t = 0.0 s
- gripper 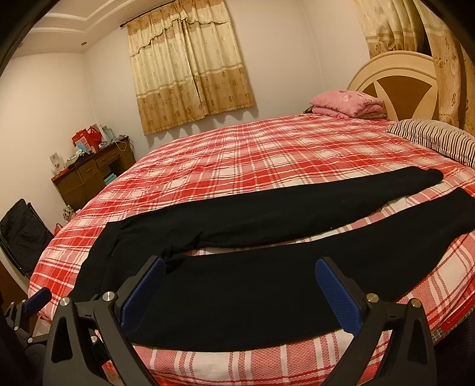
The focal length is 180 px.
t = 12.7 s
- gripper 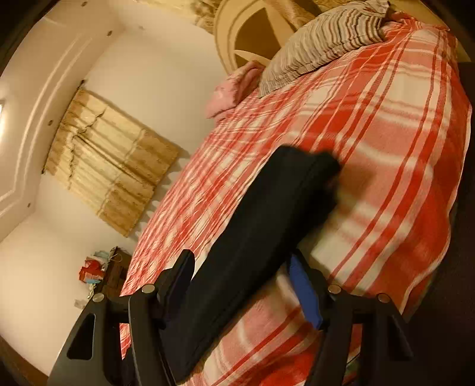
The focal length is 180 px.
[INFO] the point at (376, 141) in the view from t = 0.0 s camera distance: 53.4cm
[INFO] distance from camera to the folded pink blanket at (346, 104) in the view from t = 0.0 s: 92.7cm
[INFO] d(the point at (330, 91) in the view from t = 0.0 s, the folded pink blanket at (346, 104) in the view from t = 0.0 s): 31.6cm
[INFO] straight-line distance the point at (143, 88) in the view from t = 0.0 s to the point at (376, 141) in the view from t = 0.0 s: 252.6cm
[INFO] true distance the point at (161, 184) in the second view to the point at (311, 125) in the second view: 234.4cm
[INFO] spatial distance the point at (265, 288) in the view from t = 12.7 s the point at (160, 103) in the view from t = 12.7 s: 239.6cm
